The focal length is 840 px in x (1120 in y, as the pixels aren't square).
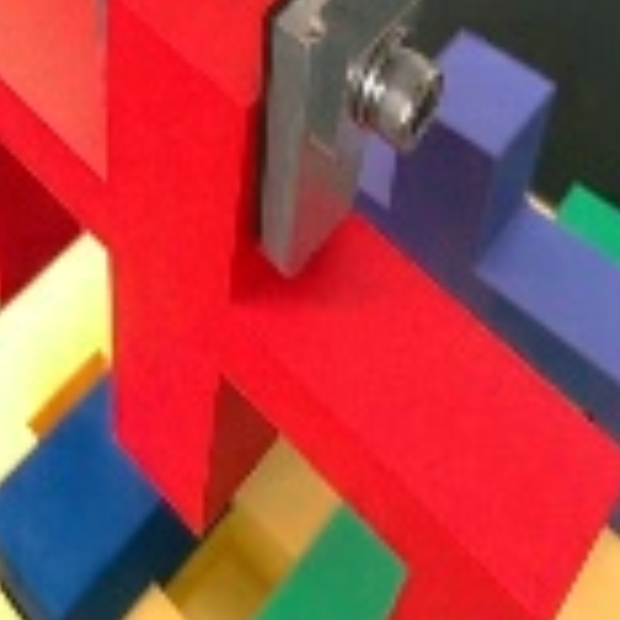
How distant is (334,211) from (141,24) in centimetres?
3.8

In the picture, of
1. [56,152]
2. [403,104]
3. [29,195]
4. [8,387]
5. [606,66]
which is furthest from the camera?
[606,66]

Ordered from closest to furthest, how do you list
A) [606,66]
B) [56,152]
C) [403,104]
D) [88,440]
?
[403,104]
[56,152]
[88,440]
[606,66]

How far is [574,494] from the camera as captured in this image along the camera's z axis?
5.47 inches

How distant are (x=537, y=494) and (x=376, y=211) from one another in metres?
0.142

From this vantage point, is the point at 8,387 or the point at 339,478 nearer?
the point at 339,478

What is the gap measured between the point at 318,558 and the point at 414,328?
8.4 cm

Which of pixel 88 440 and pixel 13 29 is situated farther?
pixel 88 440

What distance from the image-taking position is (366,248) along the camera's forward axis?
0.156 meters

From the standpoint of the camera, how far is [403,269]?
0.155m

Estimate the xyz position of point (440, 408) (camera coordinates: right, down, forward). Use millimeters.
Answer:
(21, 12, 143)

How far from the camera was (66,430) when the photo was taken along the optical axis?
23.1 centimetres

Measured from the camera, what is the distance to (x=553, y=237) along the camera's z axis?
0.860ft

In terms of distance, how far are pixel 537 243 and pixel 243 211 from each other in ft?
0.489

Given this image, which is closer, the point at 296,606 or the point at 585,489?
the point at 585,489

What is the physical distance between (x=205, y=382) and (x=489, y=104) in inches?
4.67

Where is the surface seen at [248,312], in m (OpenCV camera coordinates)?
(-0.011, 0.000, 0.145)

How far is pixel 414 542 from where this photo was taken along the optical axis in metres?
0.139

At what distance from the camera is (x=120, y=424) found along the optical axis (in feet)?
0.637

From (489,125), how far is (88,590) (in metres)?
0.142

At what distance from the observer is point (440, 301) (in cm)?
15.4

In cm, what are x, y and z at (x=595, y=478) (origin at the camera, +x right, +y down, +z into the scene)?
(4.5, 2.0, 14.1)

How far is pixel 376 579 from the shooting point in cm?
21.8
